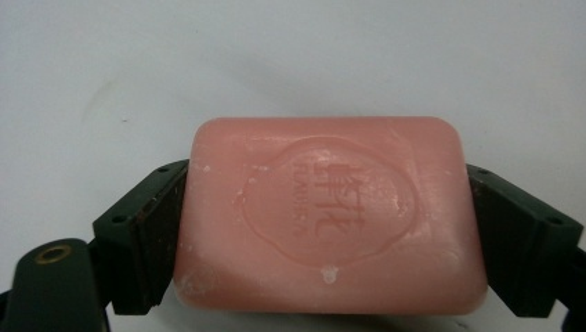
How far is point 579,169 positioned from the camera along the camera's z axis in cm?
10.7

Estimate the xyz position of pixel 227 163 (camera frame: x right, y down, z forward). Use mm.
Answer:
(-17, 0, 79)

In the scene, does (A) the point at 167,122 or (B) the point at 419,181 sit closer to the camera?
(B) the point at 419,181

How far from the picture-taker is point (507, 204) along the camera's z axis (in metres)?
0.07

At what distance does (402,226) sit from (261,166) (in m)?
0.04

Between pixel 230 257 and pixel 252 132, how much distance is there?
0.03 m

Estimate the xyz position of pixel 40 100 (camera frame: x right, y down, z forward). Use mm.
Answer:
(-108, -28, 127)

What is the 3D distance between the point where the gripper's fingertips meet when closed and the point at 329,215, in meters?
0.04

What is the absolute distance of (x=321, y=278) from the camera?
69mm

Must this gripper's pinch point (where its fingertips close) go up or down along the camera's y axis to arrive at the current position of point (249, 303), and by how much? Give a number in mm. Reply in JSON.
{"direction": "down", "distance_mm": 26}

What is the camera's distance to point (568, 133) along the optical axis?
0.11 meters

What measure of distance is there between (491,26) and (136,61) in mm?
159

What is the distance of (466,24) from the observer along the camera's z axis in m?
0.13

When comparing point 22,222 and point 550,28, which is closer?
point 22,222

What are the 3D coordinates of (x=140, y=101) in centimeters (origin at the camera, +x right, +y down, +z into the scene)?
(-6.4, -2.7, 12.5)

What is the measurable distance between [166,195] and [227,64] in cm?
7.6

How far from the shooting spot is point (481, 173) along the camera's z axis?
82 mm

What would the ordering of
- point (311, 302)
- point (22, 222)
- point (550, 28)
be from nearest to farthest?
point (311, 302)
point (22, 222)
point (550, 28)

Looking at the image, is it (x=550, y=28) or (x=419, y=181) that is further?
(x=550, y=28)

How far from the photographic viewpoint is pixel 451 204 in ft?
0.24

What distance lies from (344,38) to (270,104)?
1.83 inches

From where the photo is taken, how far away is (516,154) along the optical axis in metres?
0.11

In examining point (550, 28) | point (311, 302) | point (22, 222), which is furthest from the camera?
point (550, 28)

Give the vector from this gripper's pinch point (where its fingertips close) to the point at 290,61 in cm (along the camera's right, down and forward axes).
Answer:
(-1.0, -5.1, 1.7)

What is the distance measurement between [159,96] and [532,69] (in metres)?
0.16

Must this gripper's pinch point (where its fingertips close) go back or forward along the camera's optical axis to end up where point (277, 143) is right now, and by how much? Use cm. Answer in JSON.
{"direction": "back", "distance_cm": 3.2}

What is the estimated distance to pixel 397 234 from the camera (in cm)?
7.2
